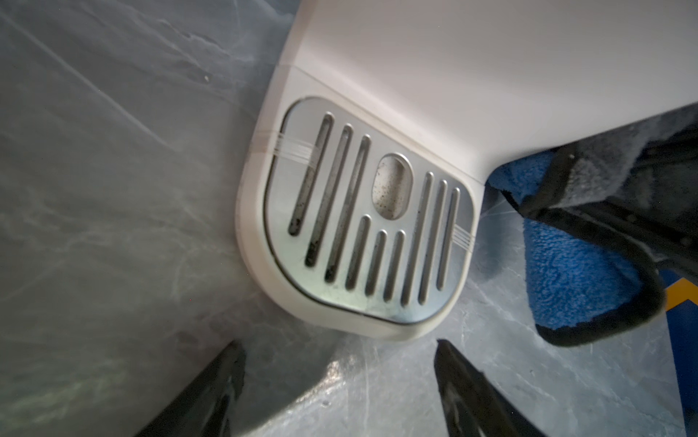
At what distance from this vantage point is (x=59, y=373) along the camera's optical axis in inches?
3.01

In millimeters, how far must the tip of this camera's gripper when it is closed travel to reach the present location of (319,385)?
29

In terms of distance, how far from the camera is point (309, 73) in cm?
9.7

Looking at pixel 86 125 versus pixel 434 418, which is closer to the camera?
pixel 86 125

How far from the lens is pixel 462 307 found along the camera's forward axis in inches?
5.99

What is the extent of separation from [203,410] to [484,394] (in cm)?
7.8

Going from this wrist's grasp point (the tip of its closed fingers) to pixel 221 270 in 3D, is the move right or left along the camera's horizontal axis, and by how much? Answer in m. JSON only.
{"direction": "left", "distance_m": 0.049}

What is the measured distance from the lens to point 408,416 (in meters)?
0.129

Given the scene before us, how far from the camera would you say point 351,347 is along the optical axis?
0.389ft

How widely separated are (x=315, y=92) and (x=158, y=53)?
0.205 feet

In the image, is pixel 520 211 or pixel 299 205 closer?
pixel 299 205

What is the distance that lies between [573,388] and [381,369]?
19.0 centimetres

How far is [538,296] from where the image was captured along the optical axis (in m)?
0.127

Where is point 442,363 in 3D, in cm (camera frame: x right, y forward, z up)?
(3.7, 8.9, -5.1)

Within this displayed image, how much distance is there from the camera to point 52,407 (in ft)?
0.247

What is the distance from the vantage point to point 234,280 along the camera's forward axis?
100 millimetres

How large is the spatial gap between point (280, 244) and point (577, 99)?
4.68 inches

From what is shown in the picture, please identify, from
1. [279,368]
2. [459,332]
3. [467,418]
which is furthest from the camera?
[459,332]

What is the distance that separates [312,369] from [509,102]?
134 mm

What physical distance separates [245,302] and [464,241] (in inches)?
4.17

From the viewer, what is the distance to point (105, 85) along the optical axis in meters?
0.087

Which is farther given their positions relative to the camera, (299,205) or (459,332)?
(459,332)

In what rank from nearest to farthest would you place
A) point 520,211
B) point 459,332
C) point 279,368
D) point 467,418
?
1. point 467,418
2. point 279,368
3. point 520,211
4. point 459,332

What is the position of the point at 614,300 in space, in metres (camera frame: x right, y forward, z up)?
(0.123, 0.110, -0.036)

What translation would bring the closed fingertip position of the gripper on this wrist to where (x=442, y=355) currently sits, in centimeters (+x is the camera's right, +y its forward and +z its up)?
(3.6, -0.6, 0.3)

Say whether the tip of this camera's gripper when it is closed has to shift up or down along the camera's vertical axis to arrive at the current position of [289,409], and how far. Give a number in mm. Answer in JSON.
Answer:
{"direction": "down", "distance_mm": 27}

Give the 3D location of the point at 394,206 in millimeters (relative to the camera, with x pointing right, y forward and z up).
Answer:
(24, 113, 4)
